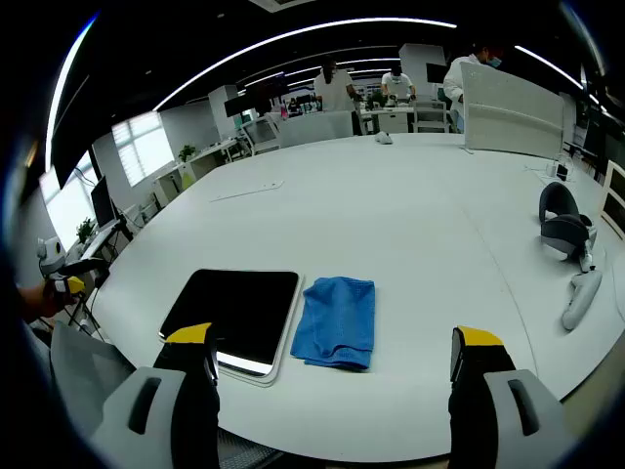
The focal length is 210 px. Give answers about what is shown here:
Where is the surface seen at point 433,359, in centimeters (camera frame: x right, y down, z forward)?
(11.2, 12.5, 16.3)

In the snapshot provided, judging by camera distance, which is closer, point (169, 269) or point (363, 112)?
point (169, 269)

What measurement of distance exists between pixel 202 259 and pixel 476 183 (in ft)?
2.247

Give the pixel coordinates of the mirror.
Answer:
(234,319)

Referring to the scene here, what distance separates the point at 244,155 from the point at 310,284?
4520 millimetres

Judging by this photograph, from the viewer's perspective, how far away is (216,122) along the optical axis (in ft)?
15.487

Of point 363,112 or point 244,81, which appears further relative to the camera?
point 244,81

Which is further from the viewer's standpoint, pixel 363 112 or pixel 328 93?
pixel 363 112

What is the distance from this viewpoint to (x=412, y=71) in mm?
3408

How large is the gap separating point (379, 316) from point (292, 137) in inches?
48.02

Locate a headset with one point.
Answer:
[564,220]

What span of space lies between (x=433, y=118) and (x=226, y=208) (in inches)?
112.35

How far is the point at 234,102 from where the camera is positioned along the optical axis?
3034mm

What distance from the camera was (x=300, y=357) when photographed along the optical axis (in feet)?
0.641

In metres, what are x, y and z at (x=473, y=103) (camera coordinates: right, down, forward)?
(0.563, -0.510, 0.496)

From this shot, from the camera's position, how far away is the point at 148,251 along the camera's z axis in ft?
1.591

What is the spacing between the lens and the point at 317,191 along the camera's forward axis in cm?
51.2

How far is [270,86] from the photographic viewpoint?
2125mm

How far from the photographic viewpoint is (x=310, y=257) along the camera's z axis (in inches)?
12.86

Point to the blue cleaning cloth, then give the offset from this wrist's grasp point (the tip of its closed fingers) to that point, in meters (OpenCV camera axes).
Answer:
(336, 321), offset (0.001, 0.033, 0.075)
